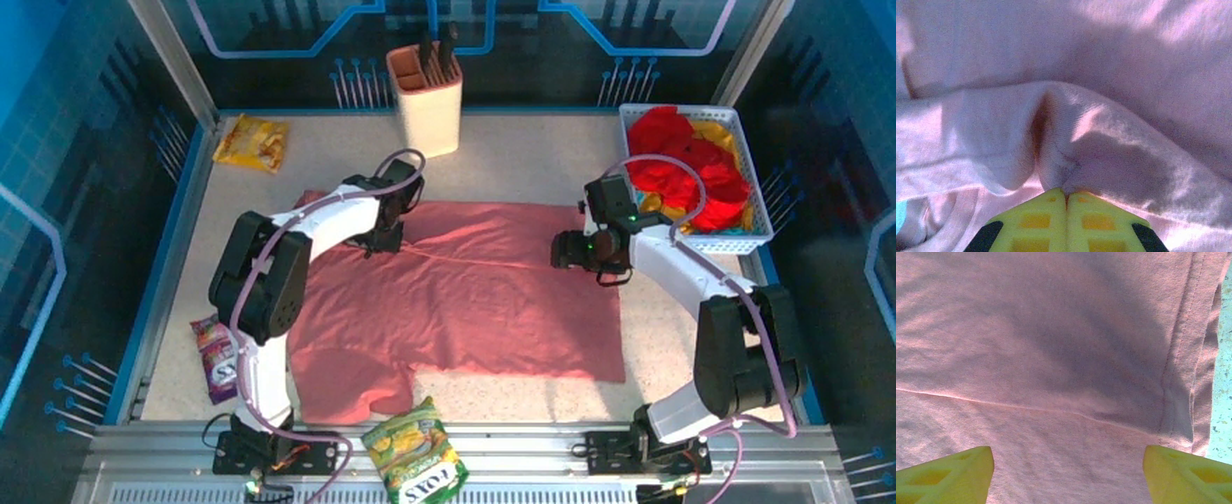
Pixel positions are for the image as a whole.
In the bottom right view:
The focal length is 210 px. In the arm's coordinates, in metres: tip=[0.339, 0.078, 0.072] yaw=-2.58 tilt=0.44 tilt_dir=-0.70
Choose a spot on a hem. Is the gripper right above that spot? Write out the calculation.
Hem: pixel (1179, 356)
Where the gripper would land: (1079, 422)
Offset right in the image ≈ 0.070 m
Offset up in the image ≈ 0.047 m
Image right, in the arm's axes = (cos(yaw), sin(yaw)) = (cos(-2.58), sin(-2.58)) = (-0.846, -0.533)
Image up, in the arm's axes = (-sin(yaw), cos(yaw)) = (0.533, -0.846)
Move = offset right × image right + offset up × image up = 0.070 × (-0.846, -0.533) + 0.047 × (0.533, -0.846) = (-0.034, -0.077) m
Target = tip + move = (0.339, 0.078) + (-0.034, -0.077) = (0.305, 0.001) m
Length of the move = √((-0.034)² + (-0.077)²) = 0.084 m
Lined up (within 0.02 m)? 0.084 ≥ 0.02, so no
